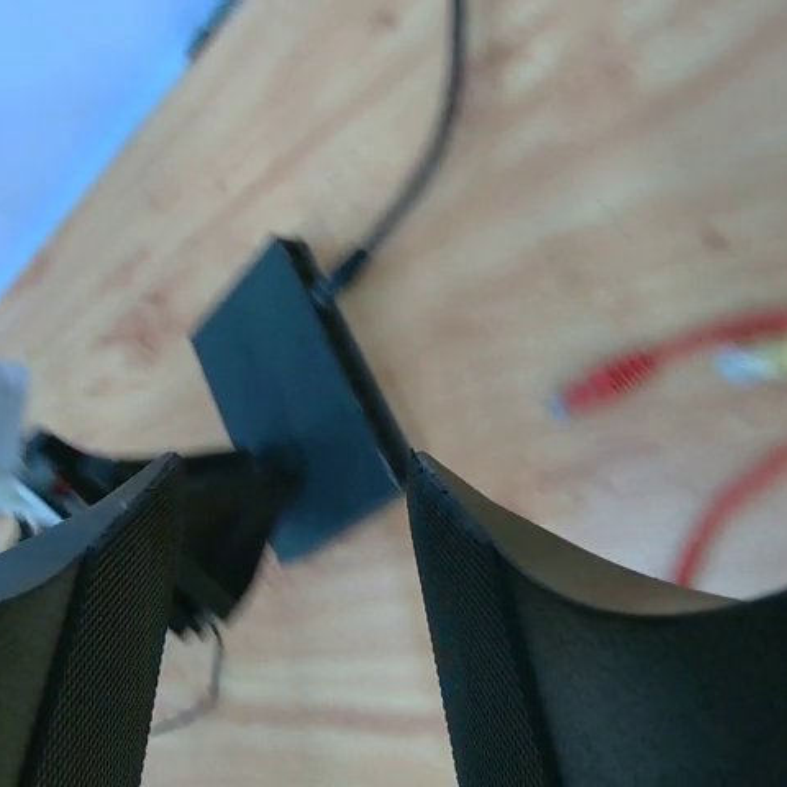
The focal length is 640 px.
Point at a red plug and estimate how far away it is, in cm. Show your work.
Location: (609, 381)
Edge pixels: (553, 407), (660, 360)
Apparent size = √((660 − 553)² + (407 − 360)²) = 117 px
Actual size ≈ 4.5 cm
Distance from the camera = focal length × actual size ÷ apparent size = 640 × 4.5 ÷ 117 = 24.6 cm
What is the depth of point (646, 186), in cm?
23.7
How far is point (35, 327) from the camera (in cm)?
65.0
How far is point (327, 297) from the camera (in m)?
0.334
